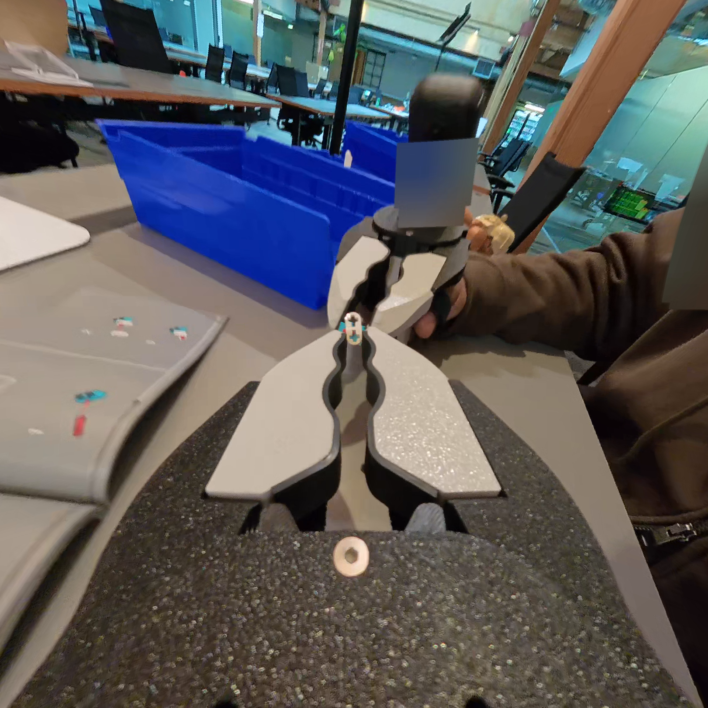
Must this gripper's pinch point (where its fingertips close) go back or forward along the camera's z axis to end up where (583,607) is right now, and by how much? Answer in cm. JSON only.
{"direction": "back", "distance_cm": 9.7}

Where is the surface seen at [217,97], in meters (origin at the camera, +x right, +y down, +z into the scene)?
(-0.942, -1.776, 2.054)

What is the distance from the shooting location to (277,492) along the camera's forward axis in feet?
0.21

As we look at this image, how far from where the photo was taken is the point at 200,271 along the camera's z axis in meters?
0.33

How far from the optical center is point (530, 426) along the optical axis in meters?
0.27

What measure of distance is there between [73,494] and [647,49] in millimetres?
1957

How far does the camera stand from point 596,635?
0.04 metres

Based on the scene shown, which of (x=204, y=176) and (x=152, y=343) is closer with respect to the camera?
(x=152, y=343)

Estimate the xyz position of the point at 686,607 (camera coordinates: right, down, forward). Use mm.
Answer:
(204, 156, 182)

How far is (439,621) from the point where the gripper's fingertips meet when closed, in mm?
113

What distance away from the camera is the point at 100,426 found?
0.16 m

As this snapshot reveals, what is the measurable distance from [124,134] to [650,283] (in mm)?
559

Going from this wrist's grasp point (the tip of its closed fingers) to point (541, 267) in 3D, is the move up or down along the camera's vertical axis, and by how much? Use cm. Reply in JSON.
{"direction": "up", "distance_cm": 8.7}

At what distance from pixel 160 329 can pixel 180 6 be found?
26.007 ft

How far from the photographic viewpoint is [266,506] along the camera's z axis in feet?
0.20

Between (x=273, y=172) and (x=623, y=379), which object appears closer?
(x=623, y=379)

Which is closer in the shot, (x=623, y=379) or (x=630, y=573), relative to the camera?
(x=630, y=573)

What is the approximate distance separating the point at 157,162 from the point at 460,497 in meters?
0.39

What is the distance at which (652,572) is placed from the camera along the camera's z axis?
20.5 cm

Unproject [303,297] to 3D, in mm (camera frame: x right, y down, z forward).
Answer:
(-55, -61, 322)

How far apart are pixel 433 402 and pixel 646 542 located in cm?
25.9

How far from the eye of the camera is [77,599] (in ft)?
0.43

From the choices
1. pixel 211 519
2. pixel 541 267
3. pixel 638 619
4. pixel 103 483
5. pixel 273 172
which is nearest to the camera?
pixel 211 519

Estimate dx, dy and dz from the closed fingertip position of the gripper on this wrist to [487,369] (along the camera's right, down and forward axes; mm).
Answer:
(145, 26, 176)

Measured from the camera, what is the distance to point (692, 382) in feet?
0.74

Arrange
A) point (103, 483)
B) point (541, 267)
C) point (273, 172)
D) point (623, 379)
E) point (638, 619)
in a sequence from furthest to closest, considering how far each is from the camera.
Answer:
1. point (273, 172)
2. point (541, 267)
3. point (623, 379)
4. point (638, 619)
5. point (103, 483)

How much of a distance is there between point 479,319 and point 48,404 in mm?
347
